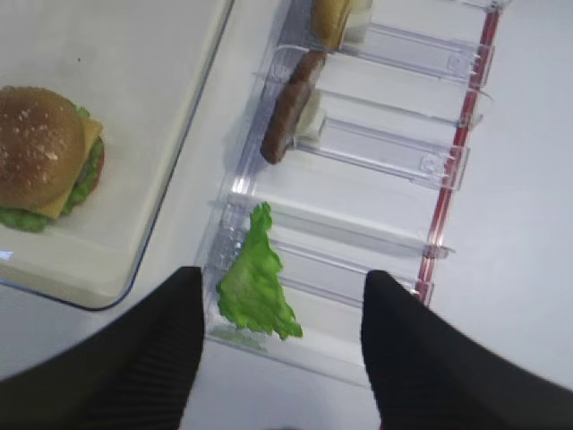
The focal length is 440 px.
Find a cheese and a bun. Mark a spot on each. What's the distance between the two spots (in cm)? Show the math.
Cheese: pixel (52, 210), depth ≈ 32.6 cm
Bun: pixel (42, 147), depth ≈ 30.9 cm
Gap in the image plane ≈ 4.4 cm
Depth gap = 32.6 - 30.9 = 1.7 cm
Straight-line distance = √(gap in the image plane² + depth gap²) = √(4.4² + 1.7²) = 4.7 cm
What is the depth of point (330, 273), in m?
0.362
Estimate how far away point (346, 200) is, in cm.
37.1
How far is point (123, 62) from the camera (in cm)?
39.7
